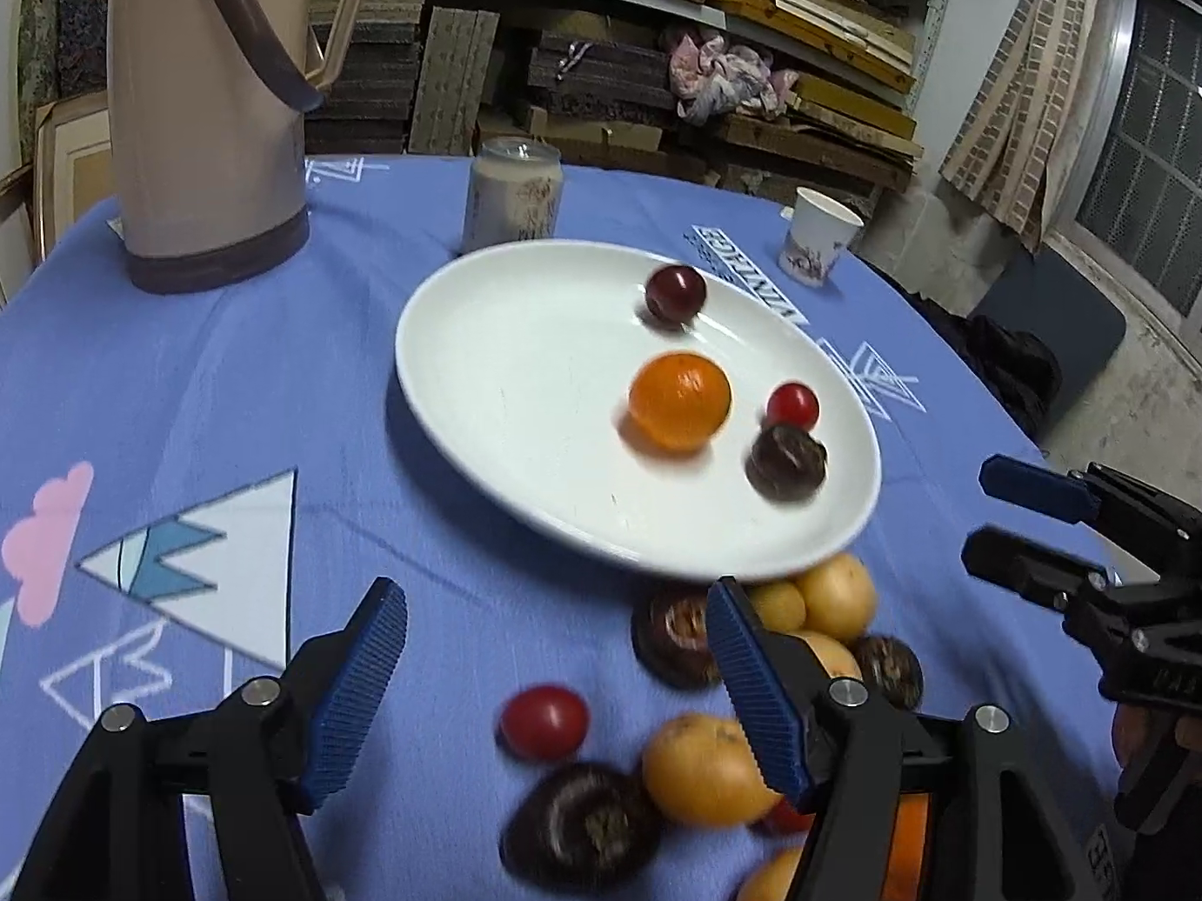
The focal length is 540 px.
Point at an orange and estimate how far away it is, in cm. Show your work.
Position in the image: (677, 399)
Edges: (646, 435), (713, 363)
Size in pixels = √((713 − 646)² + (435 − 363)²) = 98 px
True size ≈ 4.6 cm
Depth = focal length × true size / size in pixels = 540 × 4.6 / 98 = 25.3 cm
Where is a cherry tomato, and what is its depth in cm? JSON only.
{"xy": [794, 403], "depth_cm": 26.6}
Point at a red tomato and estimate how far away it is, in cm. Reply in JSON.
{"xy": [543, 724], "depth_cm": 14.3}
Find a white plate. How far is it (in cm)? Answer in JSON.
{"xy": [523, 348], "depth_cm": 29.3}
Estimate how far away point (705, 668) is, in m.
0.170
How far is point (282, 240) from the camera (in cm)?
32.9
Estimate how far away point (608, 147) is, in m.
1.212
